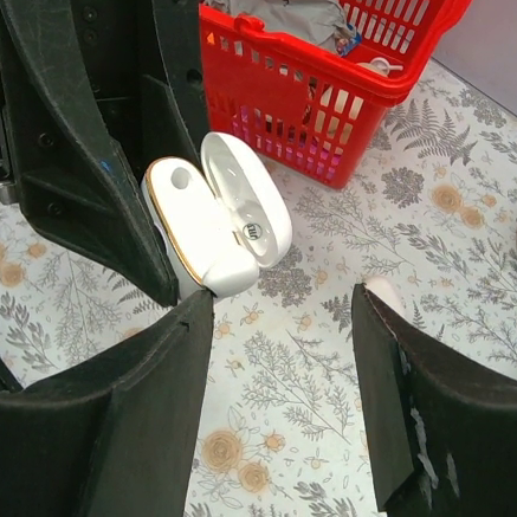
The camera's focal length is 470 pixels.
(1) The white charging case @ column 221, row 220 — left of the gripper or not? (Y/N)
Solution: Y
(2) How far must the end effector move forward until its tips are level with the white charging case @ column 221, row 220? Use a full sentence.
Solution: The axial distance from the jaws to the white charging case @ column 221, row 220 is 0.031 meters.
